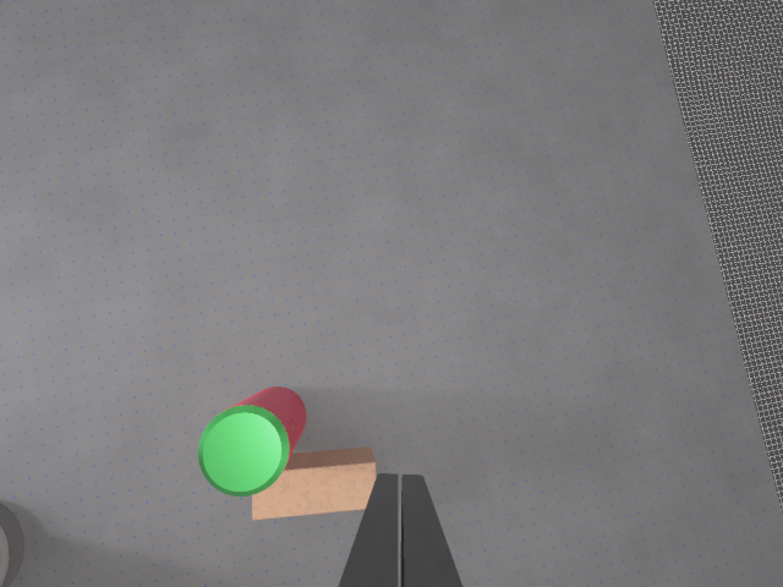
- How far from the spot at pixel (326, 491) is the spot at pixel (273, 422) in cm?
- 10.5 cm.
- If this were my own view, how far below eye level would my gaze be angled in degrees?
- 81 degrees.
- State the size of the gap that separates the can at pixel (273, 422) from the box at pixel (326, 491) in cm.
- 0.6 cm.
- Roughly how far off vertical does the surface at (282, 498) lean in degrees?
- 90 degrees.
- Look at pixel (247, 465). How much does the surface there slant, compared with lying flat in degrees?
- 0 degrees.
